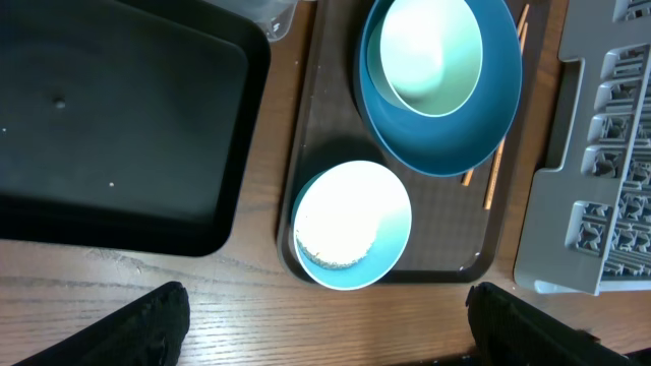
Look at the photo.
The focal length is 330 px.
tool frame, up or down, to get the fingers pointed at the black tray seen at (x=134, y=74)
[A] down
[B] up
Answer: B
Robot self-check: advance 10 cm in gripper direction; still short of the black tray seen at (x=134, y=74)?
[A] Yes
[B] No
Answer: A
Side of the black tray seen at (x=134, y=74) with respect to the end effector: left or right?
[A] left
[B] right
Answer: A
